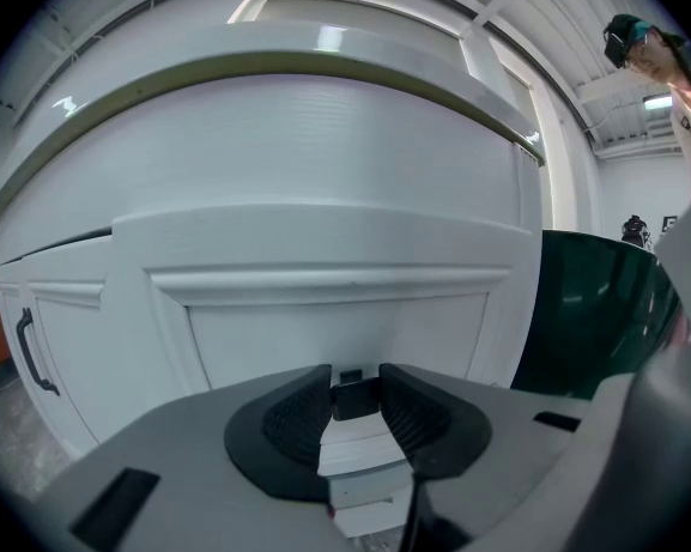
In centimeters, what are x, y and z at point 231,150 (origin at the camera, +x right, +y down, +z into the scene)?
(-7.1, -7.7, 9.0)

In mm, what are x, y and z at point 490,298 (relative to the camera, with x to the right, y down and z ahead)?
(110, 17, 114)

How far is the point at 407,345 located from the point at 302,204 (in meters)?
0.107

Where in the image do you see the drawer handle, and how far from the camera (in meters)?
(355,399), 0.093 meters

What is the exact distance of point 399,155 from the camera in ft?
0.312

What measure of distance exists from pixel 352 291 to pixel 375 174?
0.072 meters

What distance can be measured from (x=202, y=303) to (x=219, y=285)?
0.062 ft

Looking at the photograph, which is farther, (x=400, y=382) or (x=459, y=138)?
(x=459, y=138)

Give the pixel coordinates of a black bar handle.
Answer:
(28, 353)

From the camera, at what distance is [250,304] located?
9.6 cm

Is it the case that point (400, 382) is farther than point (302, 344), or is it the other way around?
point (302, 344)

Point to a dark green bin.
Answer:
[591,310]

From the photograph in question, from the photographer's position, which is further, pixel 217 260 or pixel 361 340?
pixel 361 340

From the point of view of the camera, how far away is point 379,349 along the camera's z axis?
0.358 feet

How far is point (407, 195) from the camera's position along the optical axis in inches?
4.08

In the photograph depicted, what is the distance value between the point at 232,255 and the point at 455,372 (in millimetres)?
177

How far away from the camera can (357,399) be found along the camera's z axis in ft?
0.305

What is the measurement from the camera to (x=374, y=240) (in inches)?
3.79

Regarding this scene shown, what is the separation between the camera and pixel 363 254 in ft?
0.316

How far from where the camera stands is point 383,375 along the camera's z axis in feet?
0.301
